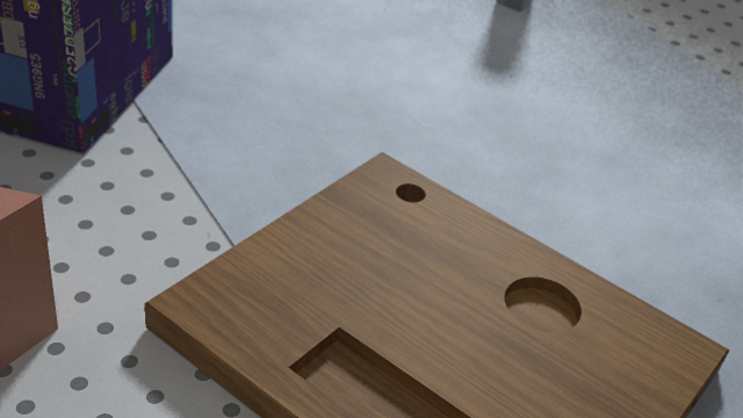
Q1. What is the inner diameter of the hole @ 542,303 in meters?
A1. About 0.024 m.

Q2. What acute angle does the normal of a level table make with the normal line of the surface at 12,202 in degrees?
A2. About 20°.

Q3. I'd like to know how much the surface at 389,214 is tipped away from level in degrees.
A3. About 0°.

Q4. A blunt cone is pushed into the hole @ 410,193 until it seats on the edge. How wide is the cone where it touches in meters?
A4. About 0.010 m.

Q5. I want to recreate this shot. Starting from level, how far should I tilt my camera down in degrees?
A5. About 39°.

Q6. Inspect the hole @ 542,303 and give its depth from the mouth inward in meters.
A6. About 0.005 m.

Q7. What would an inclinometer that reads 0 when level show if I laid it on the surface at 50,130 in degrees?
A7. About 90°.

